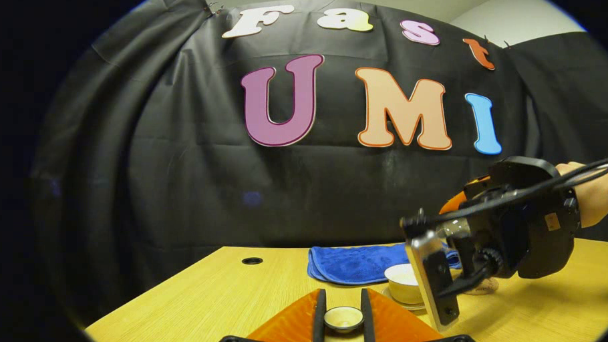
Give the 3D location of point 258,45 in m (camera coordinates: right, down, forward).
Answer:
(-0.194, -0.540, 0.669)

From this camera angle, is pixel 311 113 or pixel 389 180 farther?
pixel 389 180

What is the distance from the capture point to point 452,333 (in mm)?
125

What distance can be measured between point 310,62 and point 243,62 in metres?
0.29

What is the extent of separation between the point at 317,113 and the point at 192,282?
0.57 m

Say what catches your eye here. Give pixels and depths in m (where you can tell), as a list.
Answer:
- open teacup (403, 278): 0.218 m
- folded blue cloth (351, 264): 0.364 m
- small round teacup lid (344, 318)
- wooden table (197, 307): 0.218 m

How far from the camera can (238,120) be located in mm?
645

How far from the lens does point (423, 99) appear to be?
60.2cm

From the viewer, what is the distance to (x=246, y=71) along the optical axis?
0.66 metres

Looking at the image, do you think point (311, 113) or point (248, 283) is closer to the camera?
point (248, 283)

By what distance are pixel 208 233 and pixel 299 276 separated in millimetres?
372

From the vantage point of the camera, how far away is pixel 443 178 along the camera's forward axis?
58.1 cm

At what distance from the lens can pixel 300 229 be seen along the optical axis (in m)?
0.61

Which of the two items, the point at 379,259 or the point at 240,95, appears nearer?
the point at 379,259

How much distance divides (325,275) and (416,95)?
2.176 ft

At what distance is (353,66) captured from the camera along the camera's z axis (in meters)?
0.63

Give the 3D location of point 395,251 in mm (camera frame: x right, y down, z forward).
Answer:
(199, 200, 406)

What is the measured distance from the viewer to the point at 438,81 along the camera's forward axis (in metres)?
0.62
